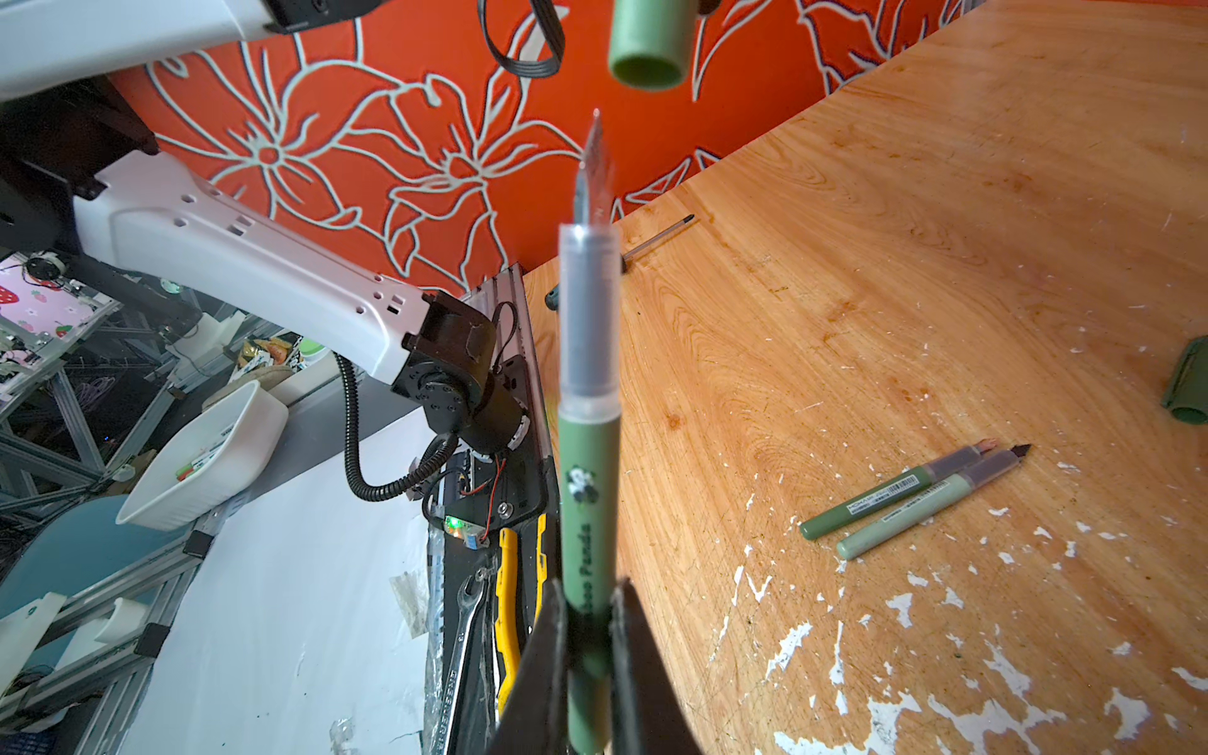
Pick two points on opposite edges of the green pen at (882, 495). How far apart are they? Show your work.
Real size ≈ 12.4 cm
Edges: (803, 535), (995, 440)
Size in pixels = sqrt((995 - 803)^2 + (535 - 440)^2) = 214 px
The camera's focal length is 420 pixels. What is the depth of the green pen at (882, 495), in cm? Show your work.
Depth = focal length * real size / size in pixels = 420 * 12.4 / 214 = 24.3 cm
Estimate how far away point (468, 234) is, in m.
0.643
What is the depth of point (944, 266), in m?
0.346
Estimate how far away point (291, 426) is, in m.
0.676
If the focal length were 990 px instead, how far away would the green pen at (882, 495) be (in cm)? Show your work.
Depth = focal length * real size / size in pixels = 990 * 12.4 / 214 = 57.4 cm
